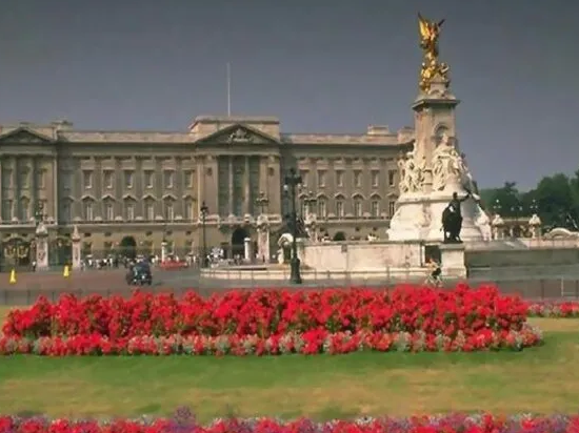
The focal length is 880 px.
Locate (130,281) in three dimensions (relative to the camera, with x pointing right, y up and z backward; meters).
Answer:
(-9.30, -3.78, -51.30)

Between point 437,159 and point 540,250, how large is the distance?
8107mm

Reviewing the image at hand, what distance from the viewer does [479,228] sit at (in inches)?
2071

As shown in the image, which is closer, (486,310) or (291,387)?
(291,387)

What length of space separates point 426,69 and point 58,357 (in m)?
43.2

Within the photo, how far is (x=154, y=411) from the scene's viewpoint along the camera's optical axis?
1247cm

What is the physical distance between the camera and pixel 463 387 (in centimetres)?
1367

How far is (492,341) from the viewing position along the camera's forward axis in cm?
1680

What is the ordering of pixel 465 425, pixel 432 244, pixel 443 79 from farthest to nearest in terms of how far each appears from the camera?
pixel 443 79, pixel 432 244, pixel 465 425

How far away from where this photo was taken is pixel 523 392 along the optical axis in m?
13.2

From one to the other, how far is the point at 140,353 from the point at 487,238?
38396 mm

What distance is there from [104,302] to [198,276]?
3964 centimetres

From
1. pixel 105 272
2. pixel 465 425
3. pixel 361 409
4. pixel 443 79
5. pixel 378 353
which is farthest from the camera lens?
pixel 105 272

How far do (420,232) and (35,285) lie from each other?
23561 mm

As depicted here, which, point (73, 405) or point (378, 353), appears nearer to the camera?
point (73, 405)

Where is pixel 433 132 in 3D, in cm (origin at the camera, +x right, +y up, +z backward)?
(887, 516, -5459)

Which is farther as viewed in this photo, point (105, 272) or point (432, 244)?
point (105, 272)

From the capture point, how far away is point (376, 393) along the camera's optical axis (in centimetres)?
1329

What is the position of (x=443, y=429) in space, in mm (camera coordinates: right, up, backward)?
(1627, -2249, -9309)

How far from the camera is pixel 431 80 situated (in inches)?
2201

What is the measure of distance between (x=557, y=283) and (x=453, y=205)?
19.4ft

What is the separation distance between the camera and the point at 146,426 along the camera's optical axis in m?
9.91

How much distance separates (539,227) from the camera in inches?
2906
